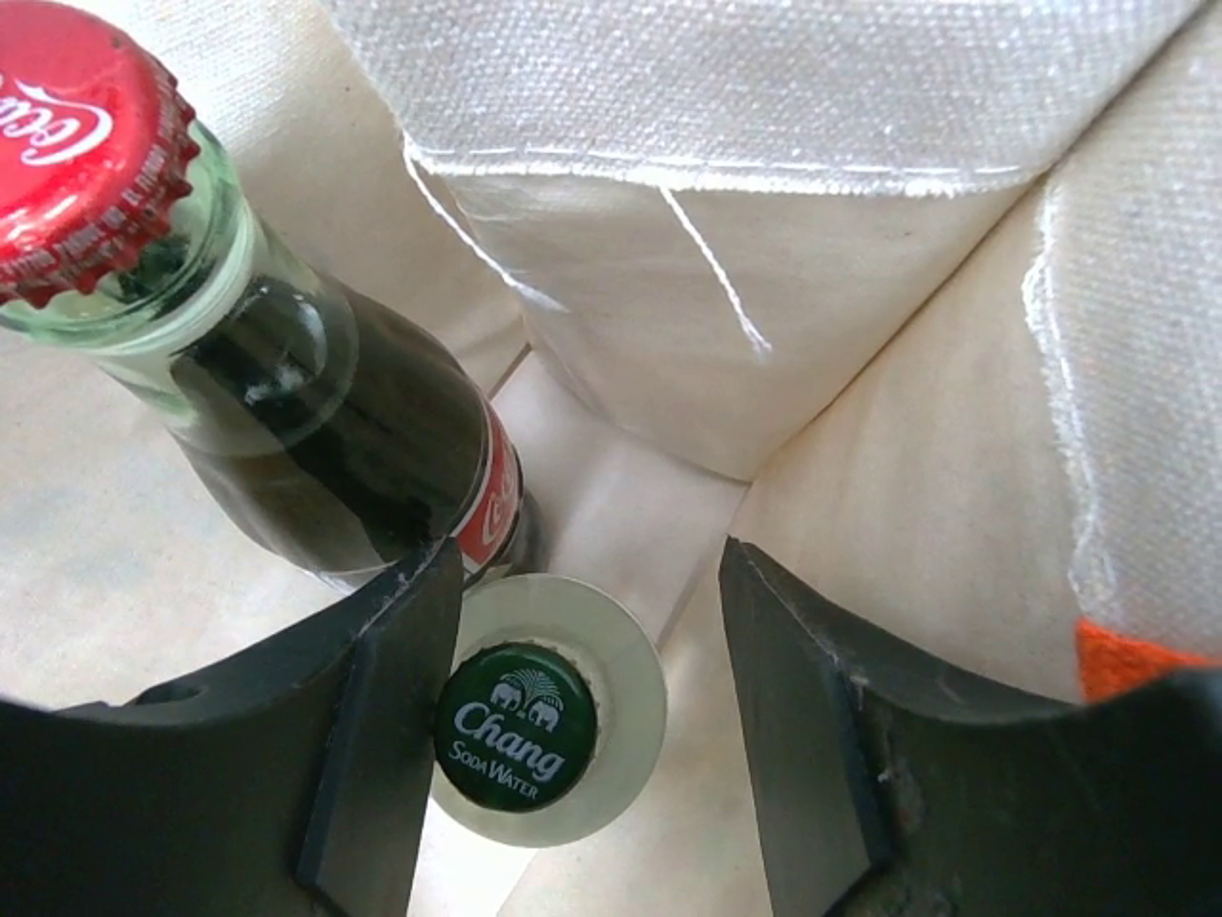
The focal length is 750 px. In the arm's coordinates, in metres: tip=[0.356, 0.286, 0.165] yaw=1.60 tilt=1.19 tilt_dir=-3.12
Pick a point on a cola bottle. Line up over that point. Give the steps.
Cola bottle: pixel (344, 421)
Going straight down, the gripper lands at: (591, 581)
Gap right in the picture ≈ -0.037 m
Gap up in the picture ≈ 0.012 m
Picture right, in the arm's axes = (cos(yaw), sin(yaw)) = (cos(1.60), sin(1.60)) = (-0.029, 1.000)
Picture up, in the arm's axes = (-sin(yaw), cos(yaw)) = (-1.000, -0.029)
Move = gap right × picture right + gap up × picture up = -0.037 × (-0.029, 1.000) + 0.012 × (-1.000, -0.029) = (-0.011, -0.037) m
Goal = tip + move = (0.356, 0.286) + (-0.011, -0.037) = (0.345, 0.249) m
Length of the move = √((-0.011)² + (-0.037)²) = 0.039 m
Lined up already (within 0.02 m)? 0.039 ≥ 0.02, so no
